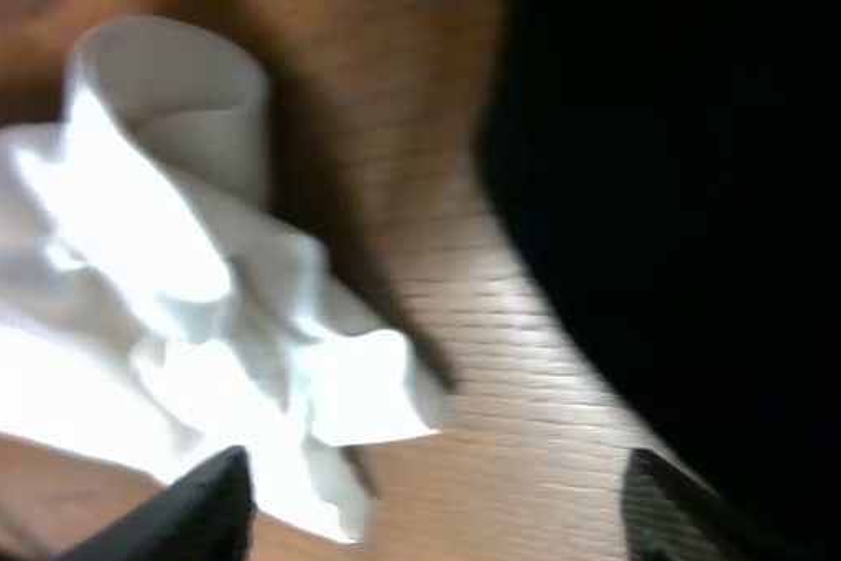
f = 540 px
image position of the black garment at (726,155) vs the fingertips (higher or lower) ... higher
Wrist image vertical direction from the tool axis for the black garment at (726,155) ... up
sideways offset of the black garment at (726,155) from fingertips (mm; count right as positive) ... 37
